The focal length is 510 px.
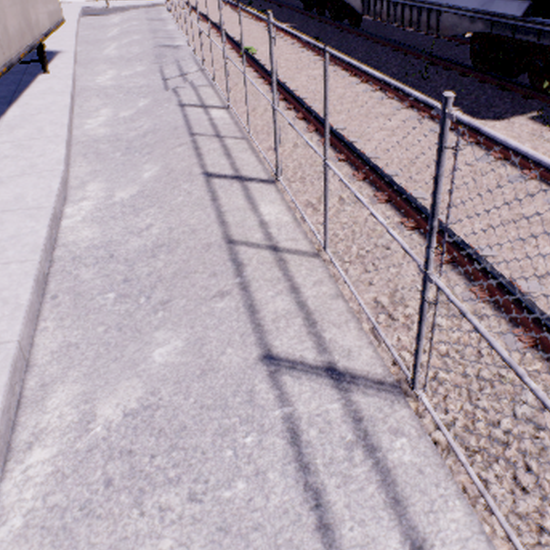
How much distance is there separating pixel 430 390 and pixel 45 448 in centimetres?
284

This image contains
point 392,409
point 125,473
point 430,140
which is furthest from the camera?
point 430,140

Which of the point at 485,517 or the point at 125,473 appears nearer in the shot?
the point at 485,517

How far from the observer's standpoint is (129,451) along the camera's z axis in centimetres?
362

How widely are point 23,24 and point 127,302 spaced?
359 inches

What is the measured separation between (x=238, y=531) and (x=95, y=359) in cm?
240

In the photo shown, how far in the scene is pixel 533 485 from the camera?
3.09 meters

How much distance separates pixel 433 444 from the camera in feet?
11.5

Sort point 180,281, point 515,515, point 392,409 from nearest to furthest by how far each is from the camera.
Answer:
point 515,515 < point 392,409 < point 180,281

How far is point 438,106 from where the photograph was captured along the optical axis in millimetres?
2705

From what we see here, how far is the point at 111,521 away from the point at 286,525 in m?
1.06

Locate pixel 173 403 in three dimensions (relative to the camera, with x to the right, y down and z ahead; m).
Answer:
(-0.76, 0.95, 3.95)

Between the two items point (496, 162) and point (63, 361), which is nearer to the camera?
point (63, 361)

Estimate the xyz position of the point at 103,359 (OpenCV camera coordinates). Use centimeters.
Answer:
(-157, 76, 481)

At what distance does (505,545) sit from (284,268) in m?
3.18

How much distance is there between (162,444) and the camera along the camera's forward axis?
364cm

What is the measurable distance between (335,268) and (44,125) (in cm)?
722

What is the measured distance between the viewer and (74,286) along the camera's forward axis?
19.4ft

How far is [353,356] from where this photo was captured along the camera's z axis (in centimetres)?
423

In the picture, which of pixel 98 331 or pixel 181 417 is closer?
pixel 181 417

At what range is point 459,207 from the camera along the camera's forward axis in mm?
5977

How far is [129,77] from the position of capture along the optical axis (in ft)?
49.4

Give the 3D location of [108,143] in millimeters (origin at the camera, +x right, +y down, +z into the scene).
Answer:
(-3276, -2619, 10057)
